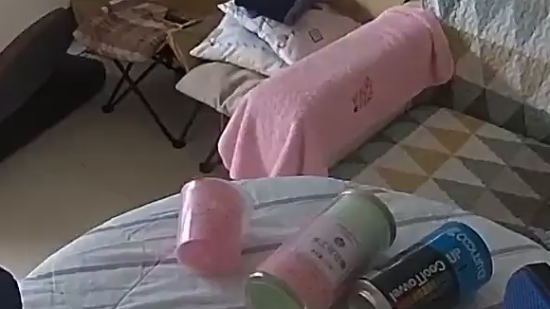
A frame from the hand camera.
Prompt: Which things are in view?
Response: A pink cylinder, a pink and green canister, a blue and black canister, a table, a sofa, a pink towel, pillows and a folding stool.

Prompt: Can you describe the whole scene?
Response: A round table with a pale striped cover holds a pink cylinder, a pink and green canister, and a blue and black canister. Behind it is a sofa with a geometric-patterned cover, a pink towel draped over it and several pillows. To the left, a folding stool with a plaid seat stands on a light floor near a dark object.

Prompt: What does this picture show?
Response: It shows three cylindrical containers lying on a striped tabletop in front of a sofa with a pink towel and pillows.

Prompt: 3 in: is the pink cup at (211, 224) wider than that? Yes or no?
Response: No.

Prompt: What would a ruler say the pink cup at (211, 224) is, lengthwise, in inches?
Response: 3.4 in.

